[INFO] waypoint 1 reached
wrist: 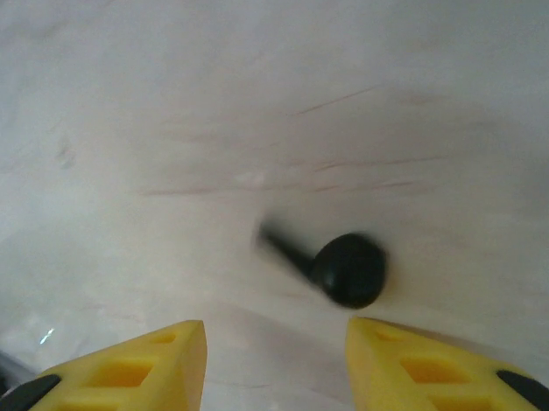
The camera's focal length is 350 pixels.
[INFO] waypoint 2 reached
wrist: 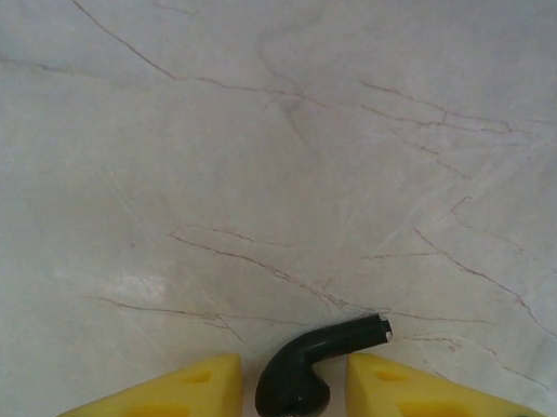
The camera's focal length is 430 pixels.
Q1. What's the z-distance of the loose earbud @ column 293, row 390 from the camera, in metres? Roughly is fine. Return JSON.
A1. {"value_m": 0.09}

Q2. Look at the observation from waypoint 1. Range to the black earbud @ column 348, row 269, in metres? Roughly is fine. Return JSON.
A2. {"value_m": 0.08}

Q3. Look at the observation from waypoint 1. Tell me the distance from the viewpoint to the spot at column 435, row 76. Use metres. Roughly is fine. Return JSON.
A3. {"value_m": 0.06}

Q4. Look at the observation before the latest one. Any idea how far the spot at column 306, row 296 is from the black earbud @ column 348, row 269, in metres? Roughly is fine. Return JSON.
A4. {"value_m": 0.02}

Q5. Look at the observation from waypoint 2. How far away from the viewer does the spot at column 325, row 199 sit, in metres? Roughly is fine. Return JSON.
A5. {"value_m": 0.09}

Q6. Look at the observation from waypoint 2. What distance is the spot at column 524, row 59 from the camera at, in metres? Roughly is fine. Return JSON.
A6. {"value_m": 0.08}

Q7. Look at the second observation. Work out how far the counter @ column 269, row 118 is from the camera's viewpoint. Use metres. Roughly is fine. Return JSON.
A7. {"value_m": 0.08}

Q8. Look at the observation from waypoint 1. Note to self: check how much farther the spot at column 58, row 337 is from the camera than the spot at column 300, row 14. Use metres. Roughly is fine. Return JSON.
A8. {"value_m": 0.12}

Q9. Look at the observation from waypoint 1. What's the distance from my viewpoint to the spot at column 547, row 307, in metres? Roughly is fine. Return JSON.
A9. {"value_m": 0.07}

